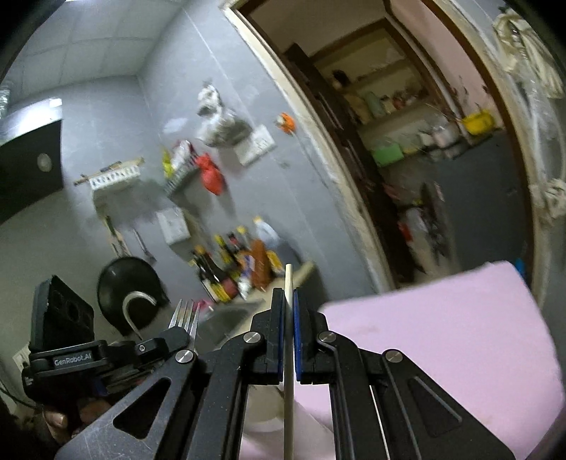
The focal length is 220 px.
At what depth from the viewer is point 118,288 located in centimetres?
64.8

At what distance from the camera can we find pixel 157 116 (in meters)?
0.971

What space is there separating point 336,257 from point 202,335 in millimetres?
648

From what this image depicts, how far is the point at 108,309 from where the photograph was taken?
0.603 m

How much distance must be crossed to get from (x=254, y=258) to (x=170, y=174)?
588 millimetres

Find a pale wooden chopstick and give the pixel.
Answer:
(288,340)

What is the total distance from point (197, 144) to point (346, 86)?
145.4 centimetres

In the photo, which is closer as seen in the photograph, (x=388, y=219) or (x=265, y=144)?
(x=265, y=144)

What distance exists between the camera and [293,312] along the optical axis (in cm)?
9.9

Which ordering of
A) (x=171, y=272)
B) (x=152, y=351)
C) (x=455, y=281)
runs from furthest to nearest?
(x=171, y=272) > (x=455, y=281) > (x=152, y=351)

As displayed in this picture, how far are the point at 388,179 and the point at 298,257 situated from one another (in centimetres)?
131.0

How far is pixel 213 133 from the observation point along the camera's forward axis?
72.0cm

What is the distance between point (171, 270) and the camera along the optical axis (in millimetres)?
925

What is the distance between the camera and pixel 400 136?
1.554 m

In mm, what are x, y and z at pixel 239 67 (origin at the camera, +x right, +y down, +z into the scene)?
(-178, -674, 647)

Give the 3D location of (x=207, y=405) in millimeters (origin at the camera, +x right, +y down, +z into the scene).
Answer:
(-22, 47, 45)

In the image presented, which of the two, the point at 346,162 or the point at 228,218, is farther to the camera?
the point at 228,218

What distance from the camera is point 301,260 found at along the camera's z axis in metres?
0.889
